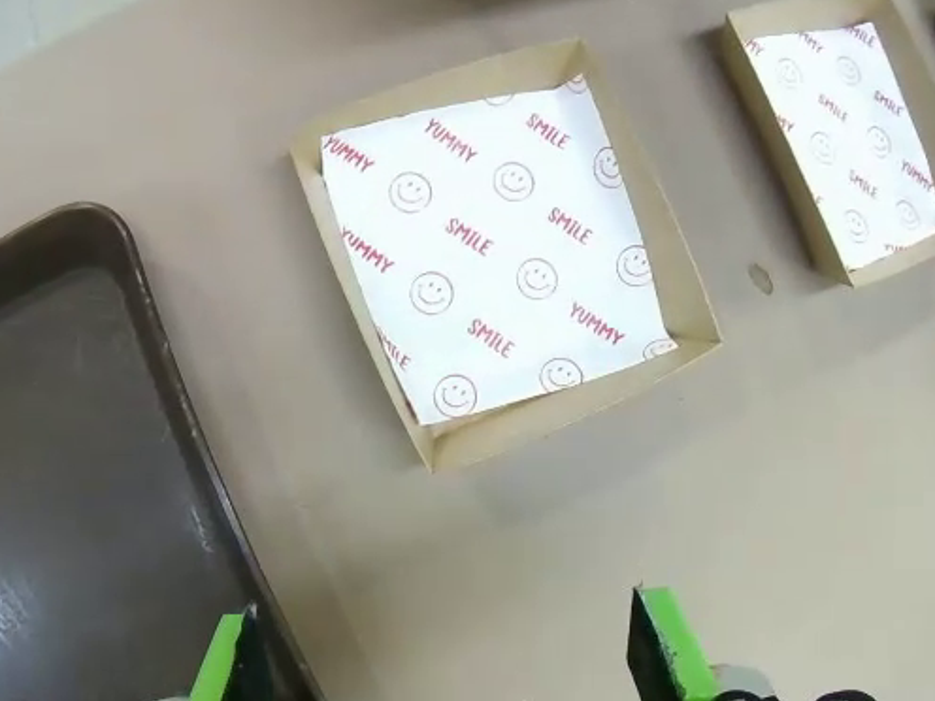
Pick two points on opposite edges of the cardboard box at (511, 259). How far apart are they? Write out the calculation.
Actual span ≈ 15.1 cm
Edge pixels: (434, 75), (578, 419)
Span in the image = √((578 − 434)² + (419 − 75)²) = 373 px
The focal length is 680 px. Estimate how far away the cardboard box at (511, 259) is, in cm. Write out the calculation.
Distance from the camera = focal length × actual span ÷ span in the image = 680 × 15.1 ÷ 373 = 27.5 cm
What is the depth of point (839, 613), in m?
0.309
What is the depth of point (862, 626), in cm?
31.2
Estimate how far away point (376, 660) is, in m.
0.278
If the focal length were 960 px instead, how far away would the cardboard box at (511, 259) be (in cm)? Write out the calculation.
Distance from the camera = focal length × actual span ÷ span in the image = 960 × 15.1 ÷ 373 = 38.9 cm
